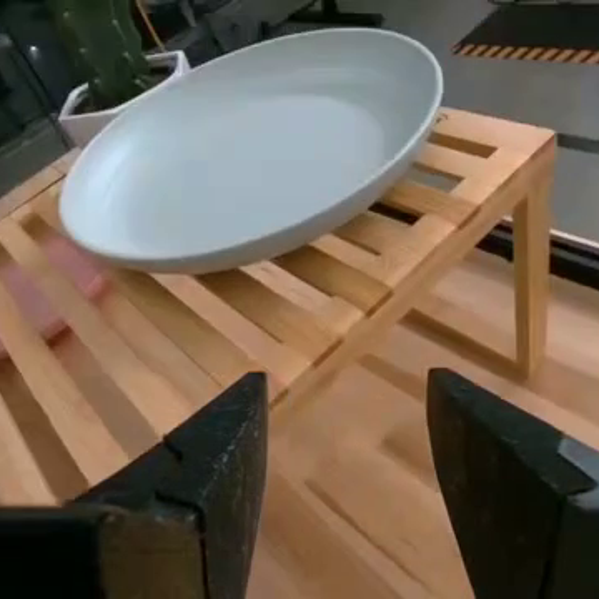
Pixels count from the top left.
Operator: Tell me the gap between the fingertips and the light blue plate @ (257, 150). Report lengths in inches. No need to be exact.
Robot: 8
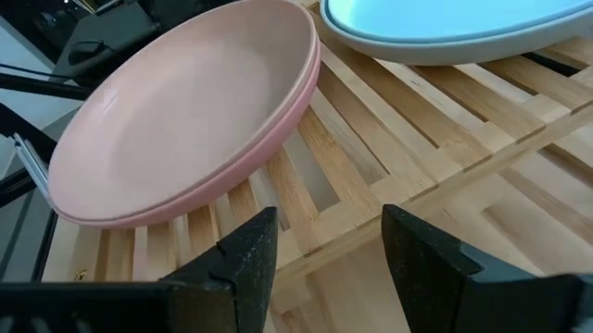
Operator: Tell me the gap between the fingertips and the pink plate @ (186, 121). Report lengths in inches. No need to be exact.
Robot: 6
